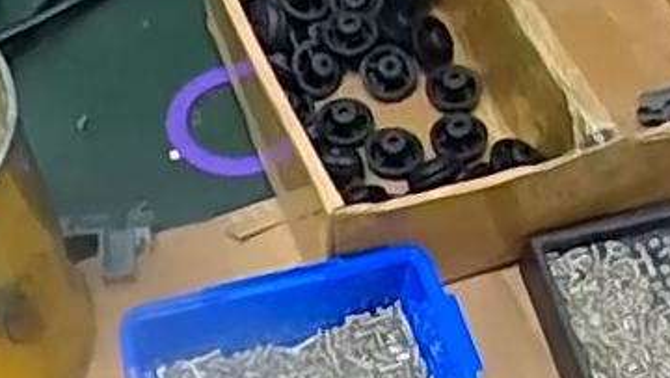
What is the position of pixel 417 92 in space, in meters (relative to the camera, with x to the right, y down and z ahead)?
(0.036, -0.041, 0.482)

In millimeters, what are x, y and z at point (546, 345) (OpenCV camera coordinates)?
(80, 59, 422)

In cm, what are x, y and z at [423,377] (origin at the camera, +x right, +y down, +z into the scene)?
(3.1, 6.6, 38.9)

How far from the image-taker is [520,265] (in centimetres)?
43.4

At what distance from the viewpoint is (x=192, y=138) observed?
0.483 m

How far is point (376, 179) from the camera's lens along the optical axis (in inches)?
18.09

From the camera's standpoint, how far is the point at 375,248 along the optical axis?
1.303 ft

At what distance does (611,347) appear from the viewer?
1.319ft

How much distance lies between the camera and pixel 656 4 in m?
0.511

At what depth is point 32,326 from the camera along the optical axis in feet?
1.194

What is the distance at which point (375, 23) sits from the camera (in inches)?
19.11

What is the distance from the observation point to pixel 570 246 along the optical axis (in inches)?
16.73
